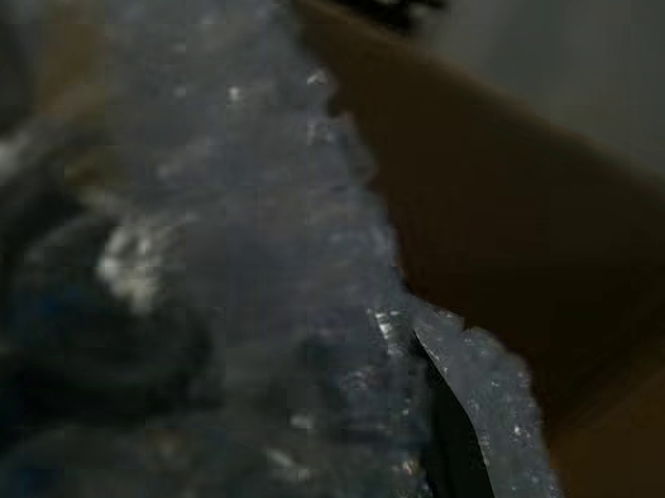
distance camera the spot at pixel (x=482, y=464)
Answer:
0.076 m
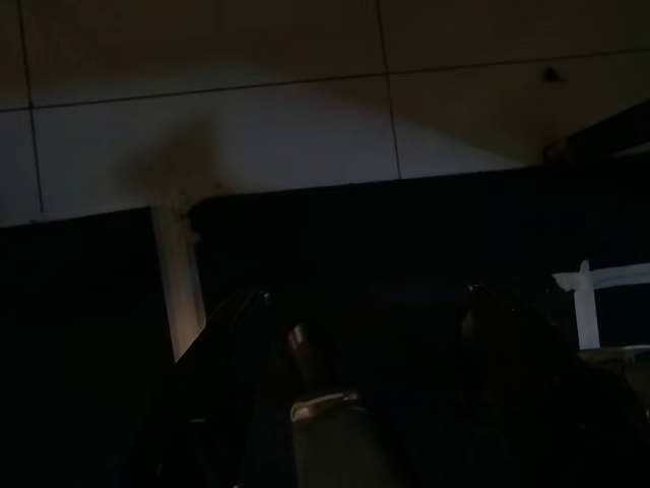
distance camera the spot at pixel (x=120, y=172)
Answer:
0.624 m
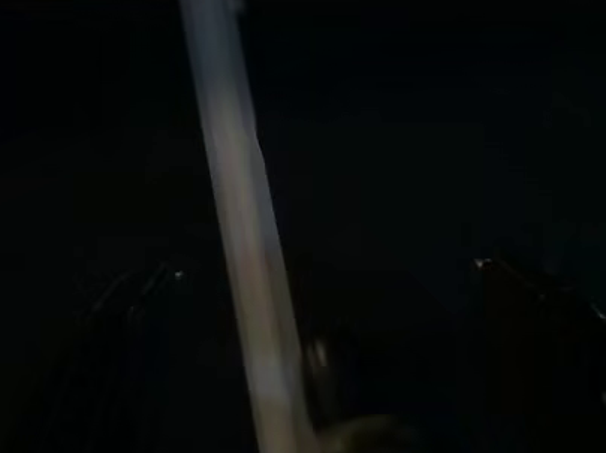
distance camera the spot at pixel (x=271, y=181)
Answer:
0.632 m
